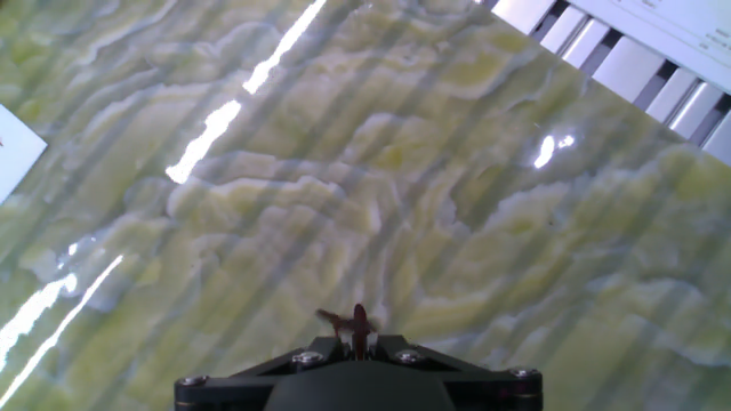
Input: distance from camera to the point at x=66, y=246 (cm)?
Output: About 36.2 centimeters.
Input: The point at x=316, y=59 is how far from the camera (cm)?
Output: Approximately 36.1 centimeters.
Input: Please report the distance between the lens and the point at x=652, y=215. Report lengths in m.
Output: Estimated at 0.315 meters.
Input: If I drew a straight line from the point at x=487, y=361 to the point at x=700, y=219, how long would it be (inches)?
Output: Just about 6.1 inches.
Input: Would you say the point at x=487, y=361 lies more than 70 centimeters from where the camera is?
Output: no
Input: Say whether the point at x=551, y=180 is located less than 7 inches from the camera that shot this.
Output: no
